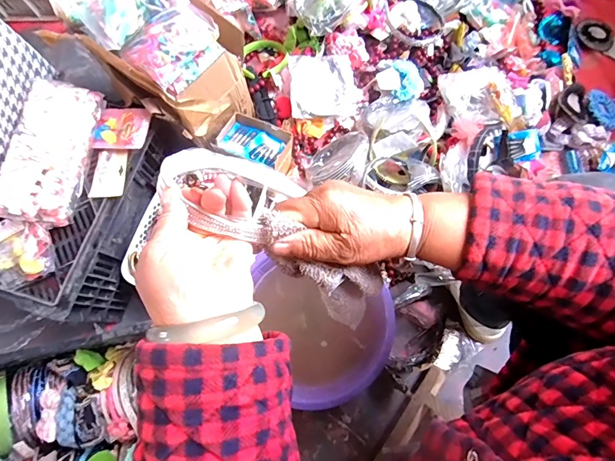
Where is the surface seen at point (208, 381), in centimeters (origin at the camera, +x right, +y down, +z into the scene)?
(-5.6, 8.6, 21.8)

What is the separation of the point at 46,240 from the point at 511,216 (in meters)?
0.660

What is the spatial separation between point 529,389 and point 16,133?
74.5cm

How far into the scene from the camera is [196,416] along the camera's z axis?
0.214 metres

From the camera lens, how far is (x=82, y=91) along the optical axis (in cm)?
62.9

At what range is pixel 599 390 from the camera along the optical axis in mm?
222

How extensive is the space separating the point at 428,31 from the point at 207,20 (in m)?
0.547

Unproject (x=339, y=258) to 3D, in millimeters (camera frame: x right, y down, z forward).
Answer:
(25, 21, 285)

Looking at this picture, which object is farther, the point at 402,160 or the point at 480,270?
the point at 402,160

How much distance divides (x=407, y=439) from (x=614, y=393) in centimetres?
55.6

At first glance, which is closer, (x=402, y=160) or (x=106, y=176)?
(x=106, y=176)

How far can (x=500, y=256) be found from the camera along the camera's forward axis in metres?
0.273

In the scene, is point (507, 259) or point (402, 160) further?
point (402, 160)

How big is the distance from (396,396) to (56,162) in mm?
709

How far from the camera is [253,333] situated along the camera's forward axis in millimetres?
265

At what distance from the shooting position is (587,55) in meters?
0.924

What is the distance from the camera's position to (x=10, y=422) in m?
0.600

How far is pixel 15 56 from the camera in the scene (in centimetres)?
60.3

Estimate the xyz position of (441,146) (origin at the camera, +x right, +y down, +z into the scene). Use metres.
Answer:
(0.287, -0.181, 0.805)

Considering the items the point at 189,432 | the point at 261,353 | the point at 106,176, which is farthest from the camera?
the point at 106,176

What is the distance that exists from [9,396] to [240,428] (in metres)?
0.602

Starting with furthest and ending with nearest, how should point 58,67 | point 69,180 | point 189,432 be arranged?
point 58,67 → point 69,180 → point 189,432

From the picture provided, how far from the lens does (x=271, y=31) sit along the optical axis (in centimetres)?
95.8
